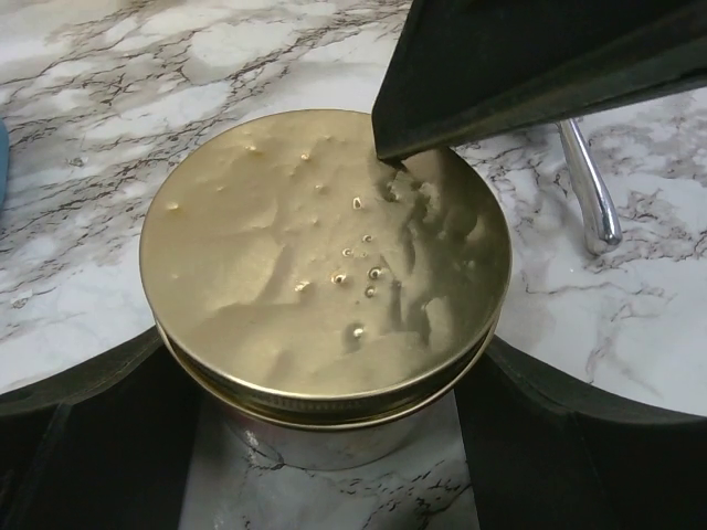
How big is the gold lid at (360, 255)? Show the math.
True size ≈ 8.1 cm
Opposite edges: (140, 255), (509, 255)
Size in pixels = 509 - 140 = 369 px
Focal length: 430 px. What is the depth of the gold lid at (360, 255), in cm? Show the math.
Distance = focal length · true size / size in pixels = 430 · 8.1 / 369 = 9.4 cm
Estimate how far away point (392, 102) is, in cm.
10.0
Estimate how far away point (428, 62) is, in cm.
8.9
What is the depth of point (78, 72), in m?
0.22
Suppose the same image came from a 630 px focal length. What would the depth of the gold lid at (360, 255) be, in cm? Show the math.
Distance = focal length · true size / size in pixels = 630 · 8.1 / 369 = 13.8 cm
